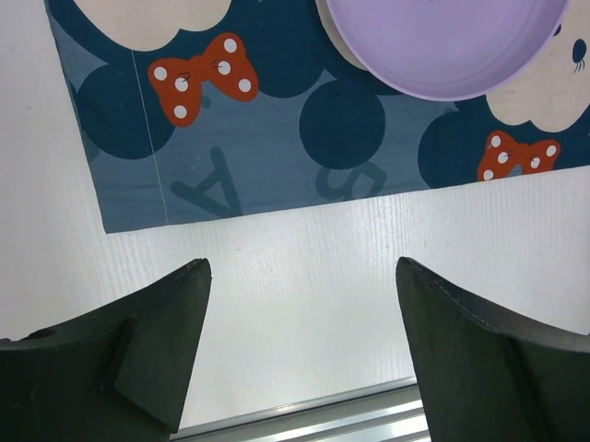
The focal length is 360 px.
In the actual world, the surface at (104, 117) is how far from the plate at (442, 47)?
Answer:
271 mm
I'd like to know which is nearer the camera: the surface at (104, 117) or the surface at (336, 264).
Answer:
the surface at (104, 117)
From the camera, how far is the plate at (442, 47)?
Answer:
288 mm
the depth at the surface at (529, 212)?
Answer:
339 mm
Is the surface at (487, 287) located more distant from the camera compared to the surface at (76, 215)?
Answer:
yep
